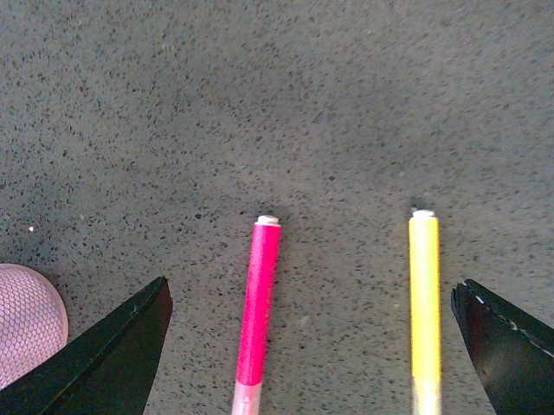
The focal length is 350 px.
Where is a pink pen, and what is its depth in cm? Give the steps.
Pixel: (264, 251)
Edges: (243, 314), (268, 317)
Size in the image = √((268 - 243)² + (317 - 314)²) = 25 px
Physical size ≈ 1.4 cm
Distance from the camera = focal length · physical size / size in the image = 350 · 1.4 / 25 = 19.6 cm
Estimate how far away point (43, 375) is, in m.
0.062
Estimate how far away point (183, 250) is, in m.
0.212
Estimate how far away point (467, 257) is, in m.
0.206
